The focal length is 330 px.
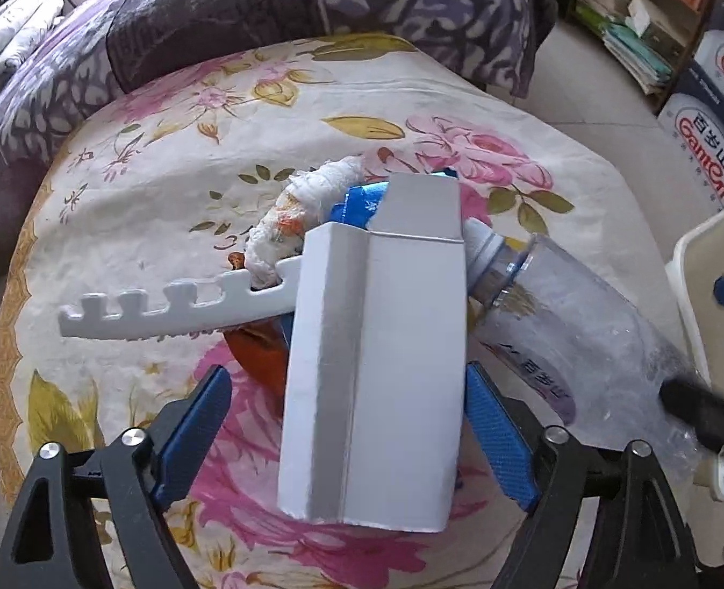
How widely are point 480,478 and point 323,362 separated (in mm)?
104

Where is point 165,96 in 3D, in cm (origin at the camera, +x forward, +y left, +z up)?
(24.5, 19.5, 19.8)

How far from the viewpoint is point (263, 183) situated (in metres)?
0.191

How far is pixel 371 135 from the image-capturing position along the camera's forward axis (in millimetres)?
195

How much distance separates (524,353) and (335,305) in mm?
74

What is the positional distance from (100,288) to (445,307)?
0.755ft

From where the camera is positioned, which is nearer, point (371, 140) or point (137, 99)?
point (371, 140)

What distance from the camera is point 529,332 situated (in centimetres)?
11.2

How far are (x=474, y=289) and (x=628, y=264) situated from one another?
130mm

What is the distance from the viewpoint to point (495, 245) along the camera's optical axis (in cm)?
12.5

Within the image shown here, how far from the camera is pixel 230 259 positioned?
0.585ft

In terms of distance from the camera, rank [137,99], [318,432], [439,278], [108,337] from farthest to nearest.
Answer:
1. [137,99]
2. [108,337]
3. [439,278]
4. [318,432]

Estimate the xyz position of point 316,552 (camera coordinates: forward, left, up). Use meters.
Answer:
(0.129, 0.021, -0.131)

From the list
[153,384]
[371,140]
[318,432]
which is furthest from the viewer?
[371,140]

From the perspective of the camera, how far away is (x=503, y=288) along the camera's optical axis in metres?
0.117

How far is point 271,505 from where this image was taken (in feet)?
0.454

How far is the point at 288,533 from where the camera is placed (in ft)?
0.437

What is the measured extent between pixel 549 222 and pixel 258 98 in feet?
0.742

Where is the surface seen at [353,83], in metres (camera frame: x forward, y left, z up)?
(0.218, 0.005, 0.162)

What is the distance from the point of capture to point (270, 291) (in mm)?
140

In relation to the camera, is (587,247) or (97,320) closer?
(97,320)

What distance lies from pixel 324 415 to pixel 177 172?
19.9 centimetres
